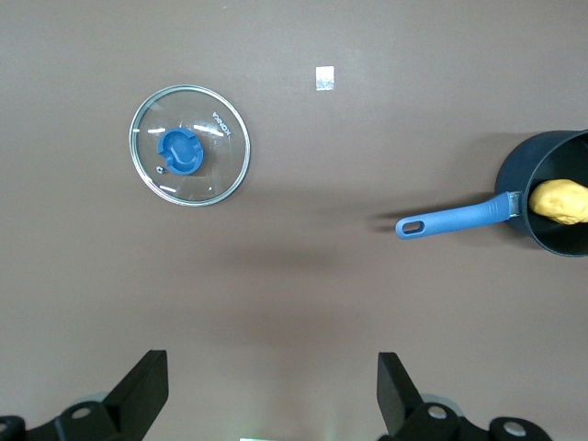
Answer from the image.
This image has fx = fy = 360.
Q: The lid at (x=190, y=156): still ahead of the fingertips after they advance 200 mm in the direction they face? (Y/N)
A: Y.
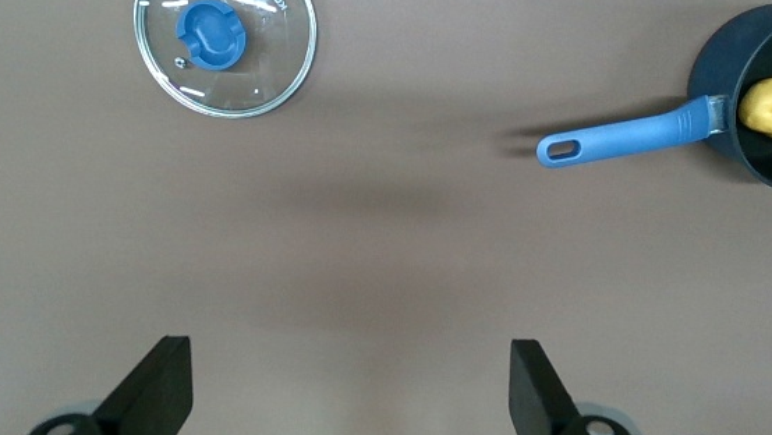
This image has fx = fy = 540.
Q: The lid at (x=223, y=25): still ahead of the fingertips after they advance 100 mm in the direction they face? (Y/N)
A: Y.
